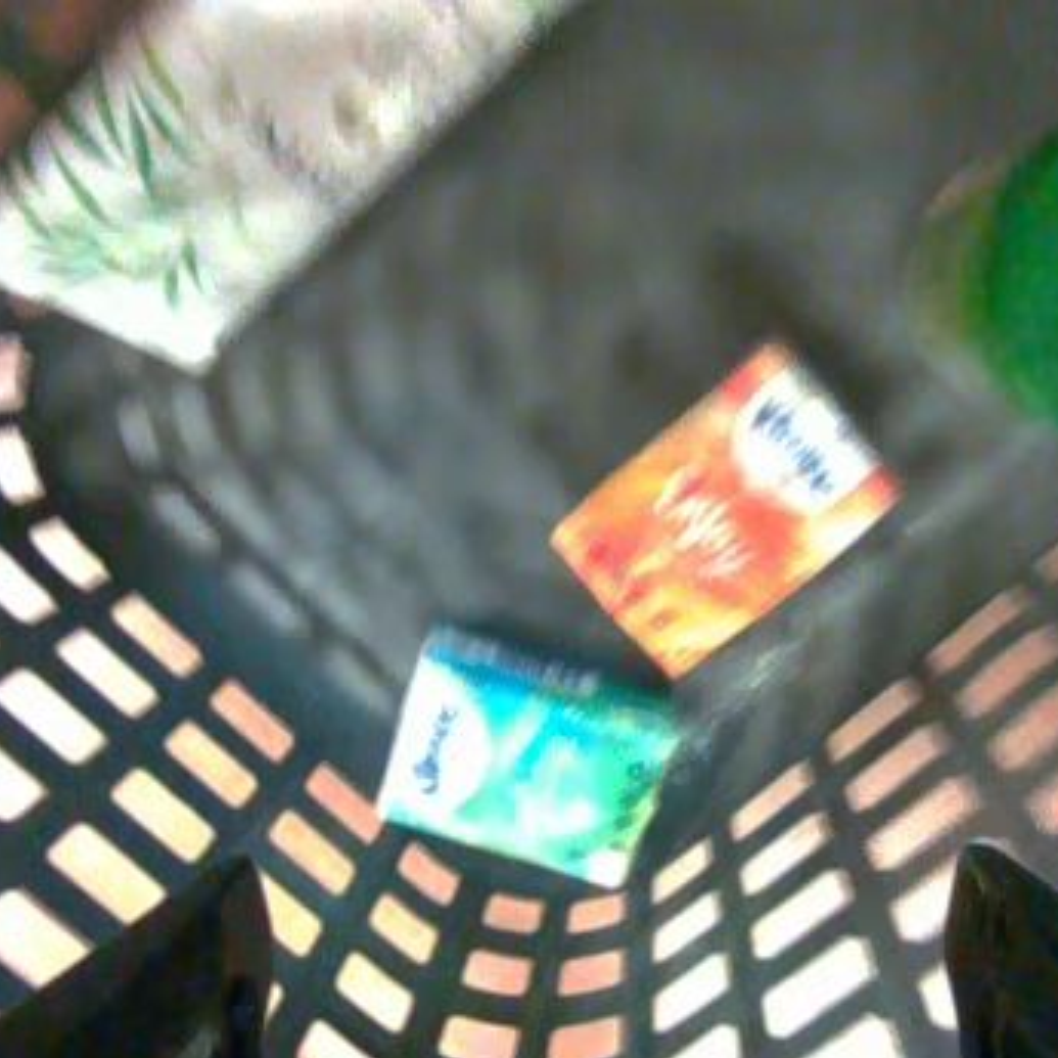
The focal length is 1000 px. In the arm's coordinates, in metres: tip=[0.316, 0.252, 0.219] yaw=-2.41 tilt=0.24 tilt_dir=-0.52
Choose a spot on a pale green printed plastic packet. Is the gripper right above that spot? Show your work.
Pale green printed plastic packet: pixel (535, 746)
Where the gripper would land: (662, 542)
Gap right in the image ~ -0.033 m
Gap up in the image ~ -0.058 m
Image right, in the arm's axes = (cos(yaw), sin(yaw)) = (cos(-2.41), sin(-2.41)) = (-0.744, -0.668)
Image up, in the arm's axes = (-sin(yaw), cos(yaw)) = (0.668, -0.744)
Move = gap right * image right + gap up * image up = -0.033 * (-0.744, -0.668) + (-0.058) * (0.668, -0.744) = (-0.014, 0.065) m
Target = tip + move = (0.316, 0.252) + (-0.014, 0.065) = (0.302, 0.317) m
Distance to move = sqrt((-0.014)**2 + 0.065**2) = 0.066 m
Lined up (within 0.02 m)? 0.066 >= 0.02, so no
